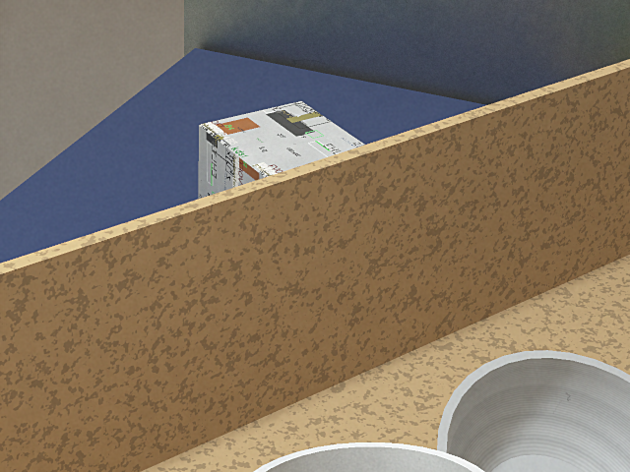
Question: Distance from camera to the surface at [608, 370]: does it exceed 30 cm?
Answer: yes

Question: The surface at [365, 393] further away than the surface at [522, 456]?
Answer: yes

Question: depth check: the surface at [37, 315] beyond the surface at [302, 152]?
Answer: no

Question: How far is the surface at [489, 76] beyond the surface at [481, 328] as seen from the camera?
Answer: 23.8 cm

